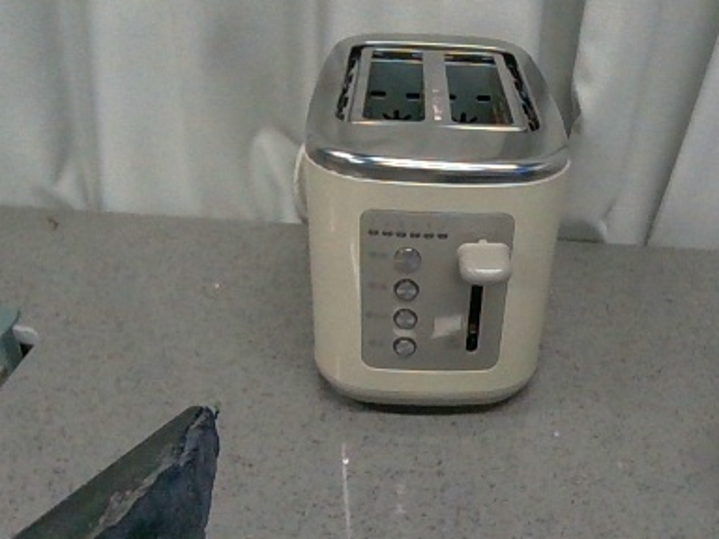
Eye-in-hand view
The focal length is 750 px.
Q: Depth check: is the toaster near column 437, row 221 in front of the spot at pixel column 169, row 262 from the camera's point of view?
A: Yes
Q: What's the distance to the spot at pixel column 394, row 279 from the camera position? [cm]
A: I'd estimate 42.4 cm.
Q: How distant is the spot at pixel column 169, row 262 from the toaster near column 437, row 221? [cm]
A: About 33.0 cm.
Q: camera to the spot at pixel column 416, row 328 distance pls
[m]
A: Around 0.441 m.
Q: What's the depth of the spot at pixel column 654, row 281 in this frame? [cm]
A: The depth is 63.7 cm.
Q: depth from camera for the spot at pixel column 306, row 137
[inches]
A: Roughly 16.6 in from the viewpoint.
